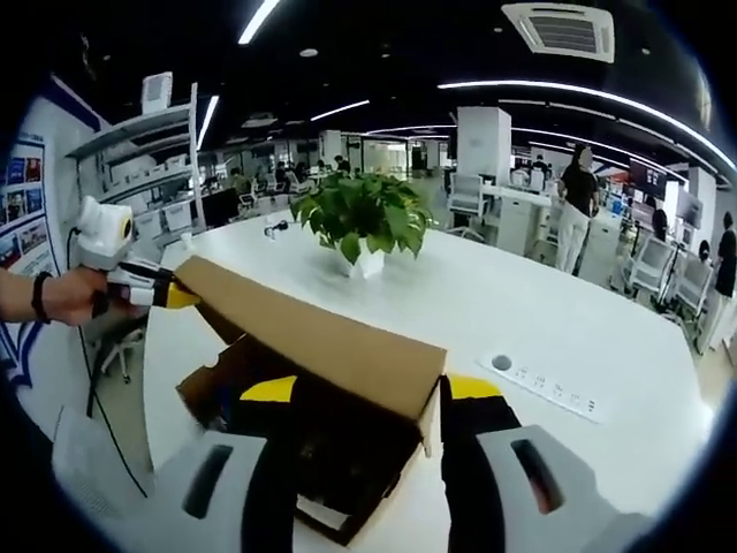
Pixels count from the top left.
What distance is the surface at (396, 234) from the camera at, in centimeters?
The surface at (396, 234) sits about 54.8 cm away.
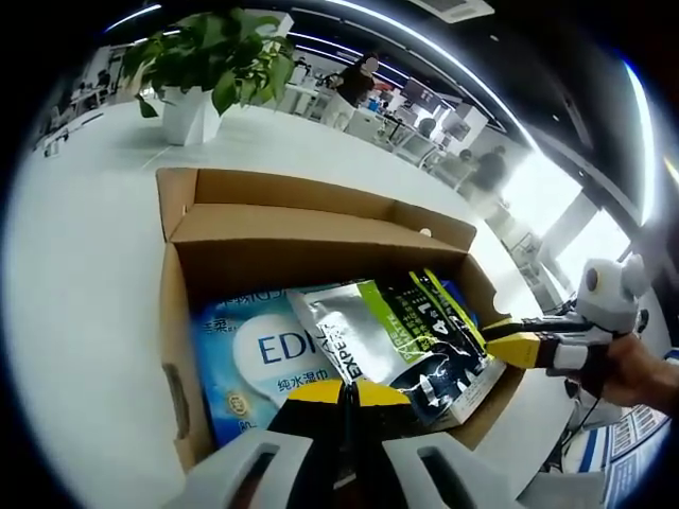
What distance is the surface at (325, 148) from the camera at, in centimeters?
The surface at (325, 148) sits about 54.4 cm away.
